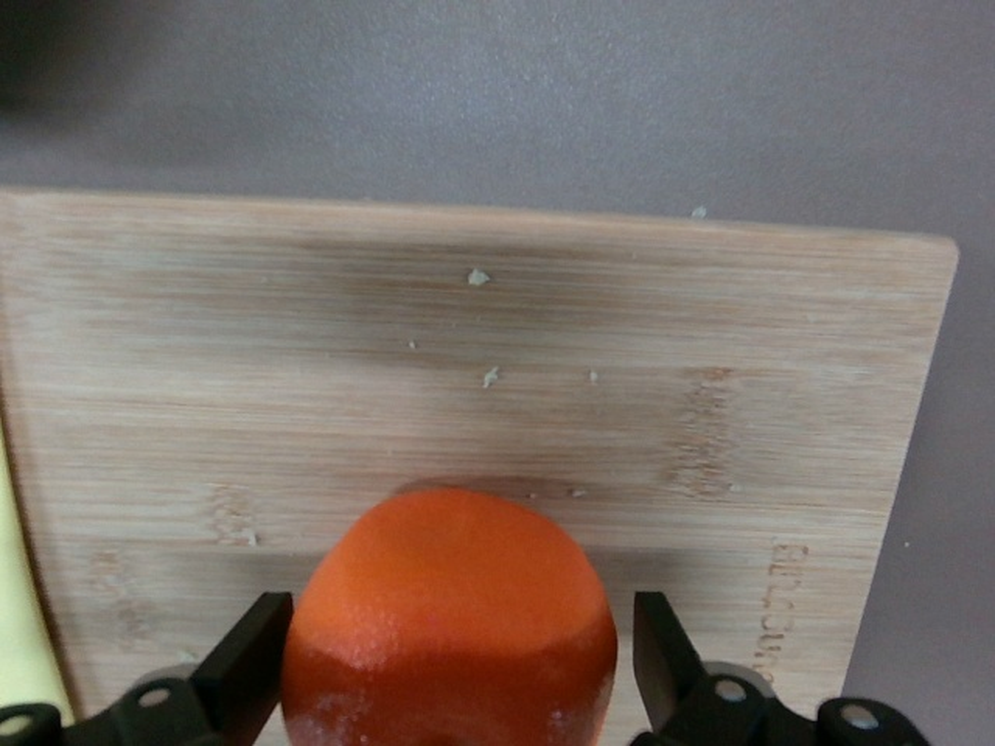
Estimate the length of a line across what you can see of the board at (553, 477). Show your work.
Actual size ~ 23.2 cm
Edge pixels: (11, 452), (895, 494)
Apparent size = sqrt((895 - 11)**2 + (494 - 452)**2) = 885 px
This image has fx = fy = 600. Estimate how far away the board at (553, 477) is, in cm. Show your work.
Distance = focal length * actual size / apparent size = 600 * 23.2 / 885 = 15.7 cm
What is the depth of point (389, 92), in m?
0.143
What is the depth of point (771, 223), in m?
0.153
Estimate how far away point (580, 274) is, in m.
0.142
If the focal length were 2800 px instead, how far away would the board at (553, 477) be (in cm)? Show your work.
Distance = focal length * actual size / apparent size = 2800 * 23.2 / 885 = 73.4 cm
